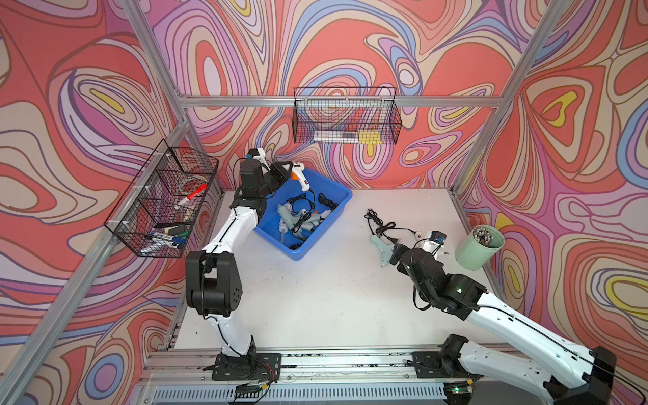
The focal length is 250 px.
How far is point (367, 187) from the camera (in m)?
1.269
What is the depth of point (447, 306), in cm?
50.9
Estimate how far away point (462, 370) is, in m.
0.636
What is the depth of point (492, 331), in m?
0.476
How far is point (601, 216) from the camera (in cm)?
60.4
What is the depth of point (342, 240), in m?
1.035
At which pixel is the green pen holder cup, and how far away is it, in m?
(481, 243), 0.847 m
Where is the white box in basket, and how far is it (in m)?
(341, 136), 0.848 m
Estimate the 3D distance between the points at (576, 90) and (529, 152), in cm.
19.6
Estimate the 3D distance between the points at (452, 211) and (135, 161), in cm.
122.9
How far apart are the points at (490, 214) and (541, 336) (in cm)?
67.4
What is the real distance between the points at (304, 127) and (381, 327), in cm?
81.2
